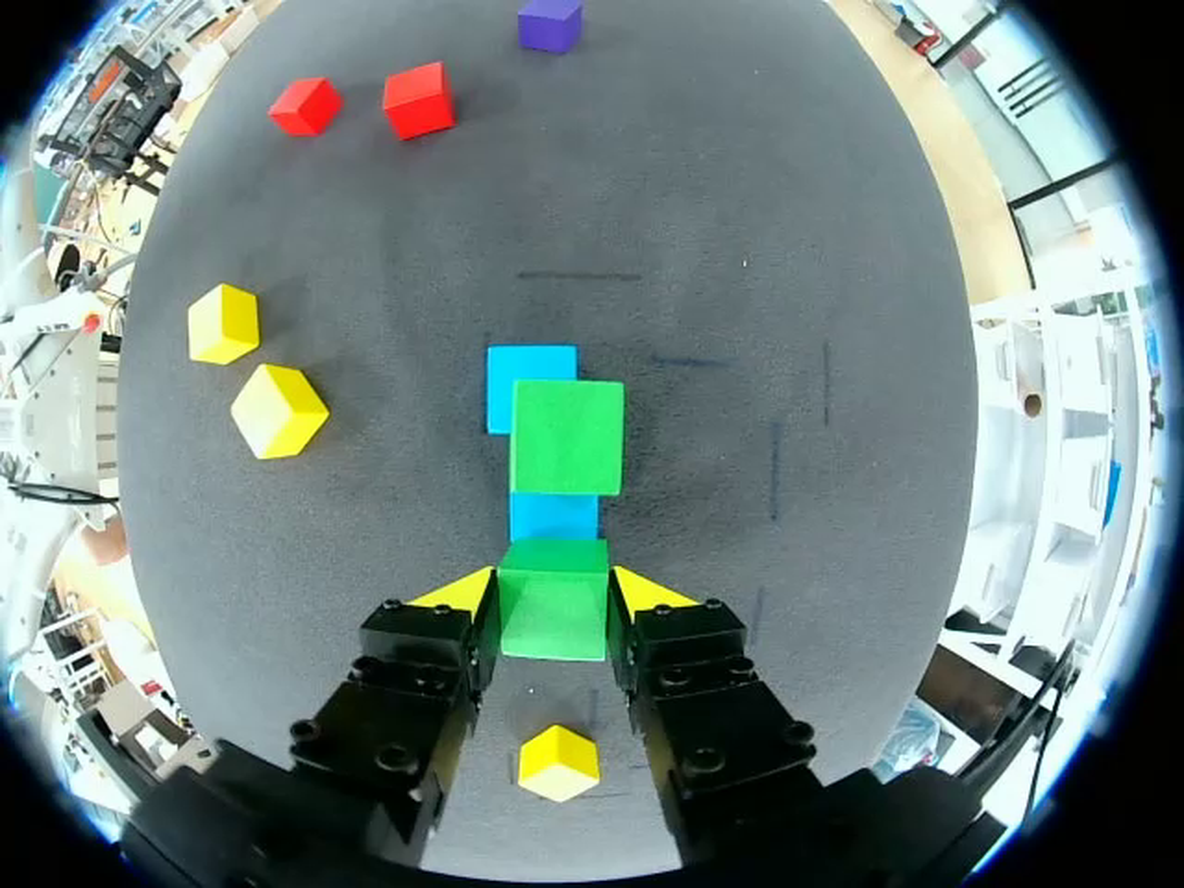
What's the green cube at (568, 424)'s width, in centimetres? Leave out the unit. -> 2.9
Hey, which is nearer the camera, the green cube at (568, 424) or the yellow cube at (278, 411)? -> green cube
